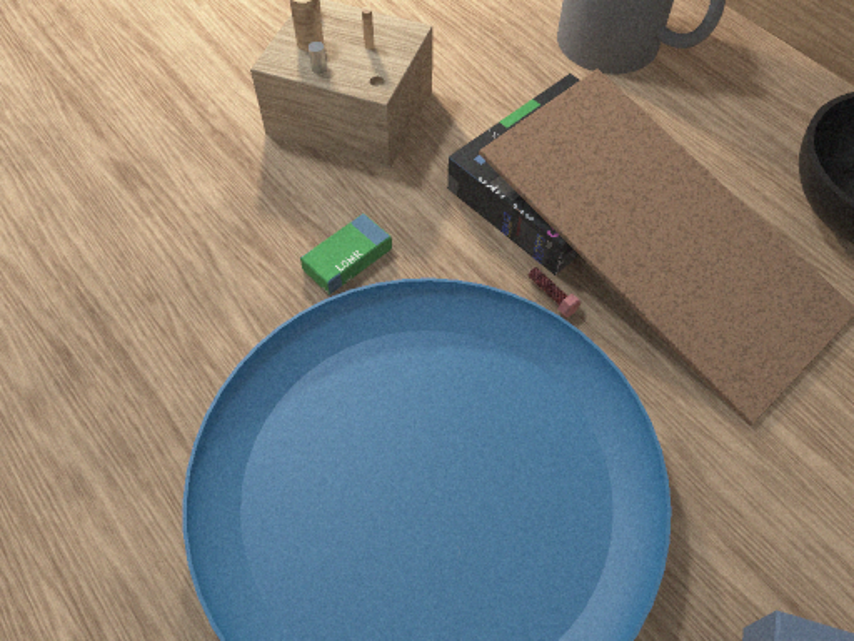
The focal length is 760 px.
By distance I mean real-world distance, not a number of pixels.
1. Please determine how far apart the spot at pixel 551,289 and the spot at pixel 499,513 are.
13.8 centimeters
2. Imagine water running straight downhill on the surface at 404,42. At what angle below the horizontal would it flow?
0 deg
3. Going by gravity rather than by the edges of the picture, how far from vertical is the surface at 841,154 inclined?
43 deg
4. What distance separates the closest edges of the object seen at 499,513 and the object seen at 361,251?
2.0 centimeters
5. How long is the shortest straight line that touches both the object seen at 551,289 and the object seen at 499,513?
2.0 centimeters
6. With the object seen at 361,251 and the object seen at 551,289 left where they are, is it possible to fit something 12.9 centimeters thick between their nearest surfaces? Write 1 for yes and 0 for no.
0
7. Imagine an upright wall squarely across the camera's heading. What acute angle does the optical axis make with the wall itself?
32 deg
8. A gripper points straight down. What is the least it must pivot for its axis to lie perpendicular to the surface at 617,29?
90 deg
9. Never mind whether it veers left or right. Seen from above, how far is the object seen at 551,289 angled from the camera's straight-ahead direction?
40 deg
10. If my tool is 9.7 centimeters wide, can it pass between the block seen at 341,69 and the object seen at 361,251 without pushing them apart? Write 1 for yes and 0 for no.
0
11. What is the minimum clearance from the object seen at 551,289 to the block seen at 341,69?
12.4 centimeters
